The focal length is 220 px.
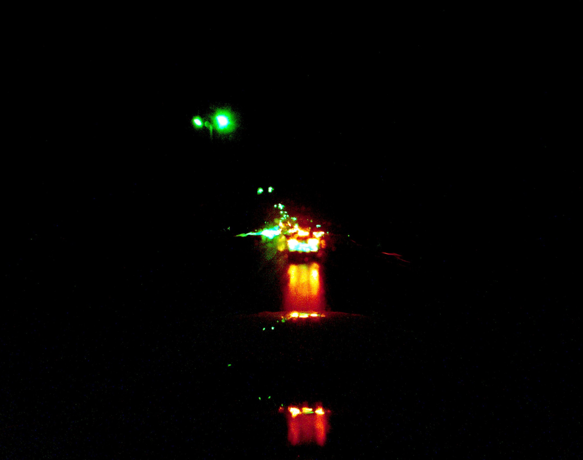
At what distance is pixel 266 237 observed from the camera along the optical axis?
40616 millimetres

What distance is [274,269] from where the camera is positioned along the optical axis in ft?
27.8

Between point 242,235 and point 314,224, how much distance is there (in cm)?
4957

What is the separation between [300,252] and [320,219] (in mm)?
63017

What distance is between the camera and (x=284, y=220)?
7738 cm

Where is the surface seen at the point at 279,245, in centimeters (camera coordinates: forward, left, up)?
(7708, 573, -571)

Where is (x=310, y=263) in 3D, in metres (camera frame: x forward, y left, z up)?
(11.48, -0.81, -1.81)

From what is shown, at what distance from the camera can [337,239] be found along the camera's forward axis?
30946 millimetres

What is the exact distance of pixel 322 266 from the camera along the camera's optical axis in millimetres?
9058

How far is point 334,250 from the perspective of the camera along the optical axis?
53.2 feet

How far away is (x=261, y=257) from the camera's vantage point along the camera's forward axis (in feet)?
40.7

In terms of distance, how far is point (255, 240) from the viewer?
100ft

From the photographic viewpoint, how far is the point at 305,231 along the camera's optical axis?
11928 mm

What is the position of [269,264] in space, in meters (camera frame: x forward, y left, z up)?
(9.68, 1.15, -1.58)
